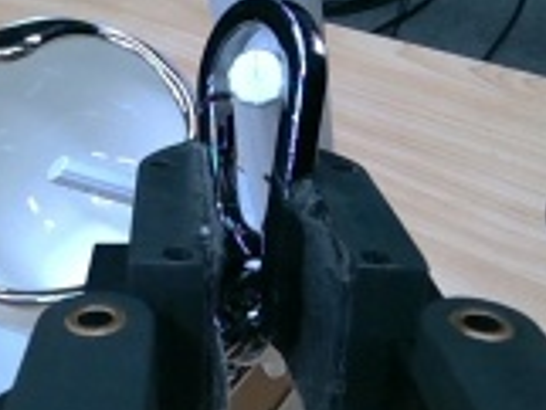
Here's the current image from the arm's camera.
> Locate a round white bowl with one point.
28,167
